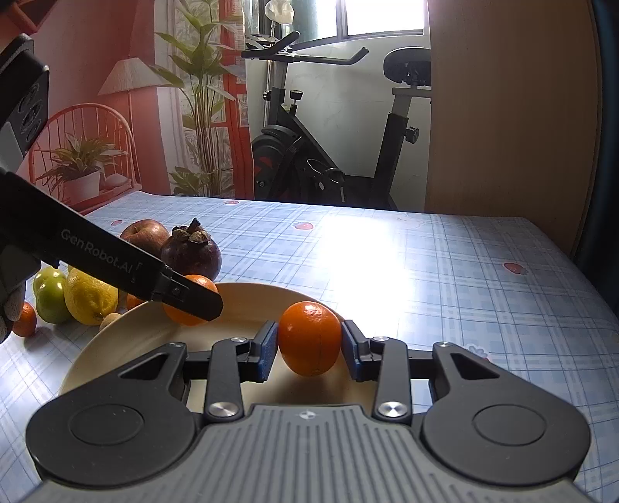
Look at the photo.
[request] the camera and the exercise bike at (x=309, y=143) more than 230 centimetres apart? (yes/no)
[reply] no
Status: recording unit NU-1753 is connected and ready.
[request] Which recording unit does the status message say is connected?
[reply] Unit NU-1753
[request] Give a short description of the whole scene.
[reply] A black and grey gripper holds a small orange fruit over a pale plate on a table with a blue and white checked covering. More fruit sits on the left, where a black arm marked GenRobot.AI reaches in. Behind the table are an exercise bike, a window and a printed picture of a reddish room with plants.
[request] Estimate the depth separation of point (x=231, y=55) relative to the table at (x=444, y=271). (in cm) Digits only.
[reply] 65.9
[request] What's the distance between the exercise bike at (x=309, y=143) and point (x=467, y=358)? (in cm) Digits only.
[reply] 110.7
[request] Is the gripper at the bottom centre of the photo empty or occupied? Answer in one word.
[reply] Occupied
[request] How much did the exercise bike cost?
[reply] The photo can't show what the exercise bike cost.
